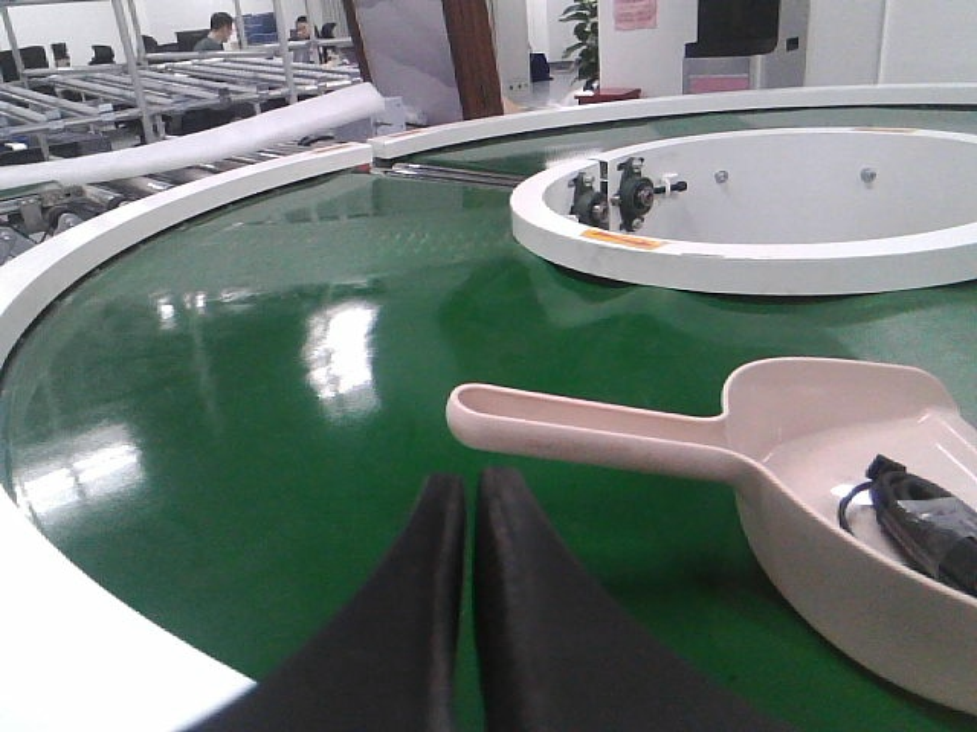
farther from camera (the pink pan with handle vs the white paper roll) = white paper roll
